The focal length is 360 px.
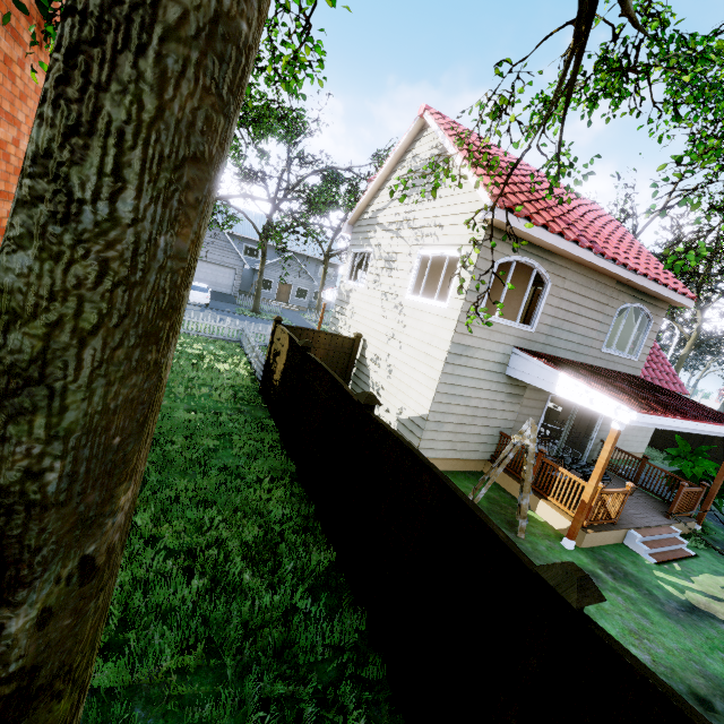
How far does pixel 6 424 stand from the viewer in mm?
1071

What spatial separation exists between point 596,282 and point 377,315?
6.30 m

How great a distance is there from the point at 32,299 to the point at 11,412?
1.13ft

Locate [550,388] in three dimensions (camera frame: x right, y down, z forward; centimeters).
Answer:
(432, 61, 830)

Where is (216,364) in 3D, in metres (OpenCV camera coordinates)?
(-5.28, 0.10, 13.14)

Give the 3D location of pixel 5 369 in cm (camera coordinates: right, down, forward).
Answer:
(-103, 2, 105)

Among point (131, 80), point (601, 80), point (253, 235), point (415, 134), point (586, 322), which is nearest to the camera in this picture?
point (131, 80)

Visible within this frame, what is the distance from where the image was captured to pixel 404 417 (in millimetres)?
9703

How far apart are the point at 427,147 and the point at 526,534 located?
10.5 meters

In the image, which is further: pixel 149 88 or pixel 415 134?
pixel 415 134

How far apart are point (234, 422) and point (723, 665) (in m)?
9.81

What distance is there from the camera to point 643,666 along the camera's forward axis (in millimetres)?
2055

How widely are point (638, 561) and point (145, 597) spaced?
9232mm

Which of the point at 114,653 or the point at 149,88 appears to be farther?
the point at 114,653

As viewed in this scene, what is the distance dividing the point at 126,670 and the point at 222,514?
2.43 metres

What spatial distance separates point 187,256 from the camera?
4.08ft

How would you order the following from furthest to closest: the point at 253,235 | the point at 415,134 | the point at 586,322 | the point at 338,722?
the point at 253,235 > the point at 415,134 > the point at 586,322 > the point at 338,722

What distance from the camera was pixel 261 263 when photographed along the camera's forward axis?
29.3 meters

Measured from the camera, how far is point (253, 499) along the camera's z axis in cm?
619

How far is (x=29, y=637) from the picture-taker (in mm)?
1223

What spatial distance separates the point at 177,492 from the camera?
597 centimetres

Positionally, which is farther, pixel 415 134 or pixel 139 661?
pixel 415 134

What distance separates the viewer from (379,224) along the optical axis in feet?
42.0
